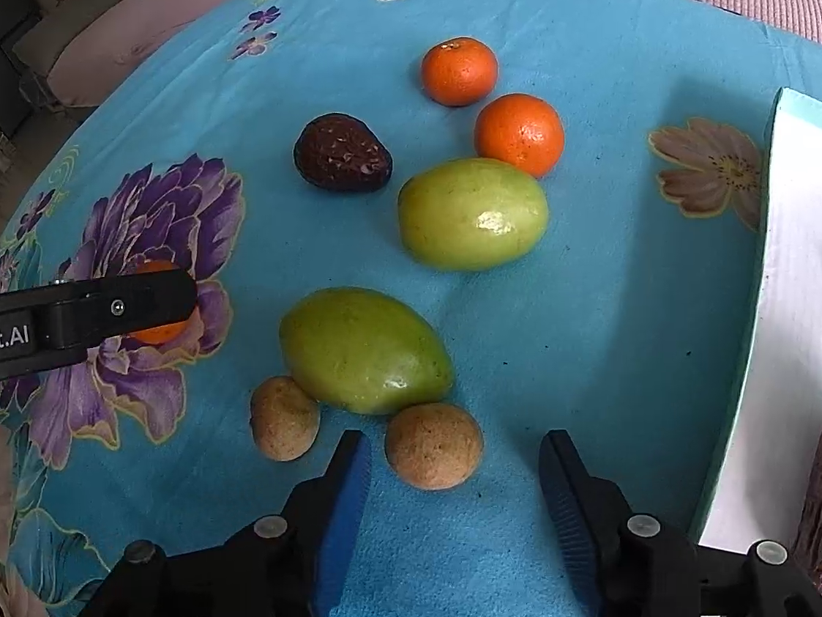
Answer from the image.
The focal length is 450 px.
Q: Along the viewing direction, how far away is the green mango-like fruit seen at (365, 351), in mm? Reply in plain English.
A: The z-distance from the camera to the green mango-like fruit seen at (365, 351) is 119 mm.
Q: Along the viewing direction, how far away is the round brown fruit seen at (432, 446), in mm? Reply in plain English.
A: The z-distance from the camera to the round brown fruit seen at (432, 446) is 112 mm.
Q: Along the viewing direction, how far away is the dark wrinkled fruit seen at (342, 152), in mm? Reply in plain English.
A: The z-distance from the camera to the dark wrinkled fruit seen at (342, 152) is 169 mm.
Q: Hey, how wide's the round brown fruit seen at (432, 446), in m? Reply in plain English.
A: A grasp on the round brown fruit seen at (432, 446) requires a jaw opening of about 0.026 m.
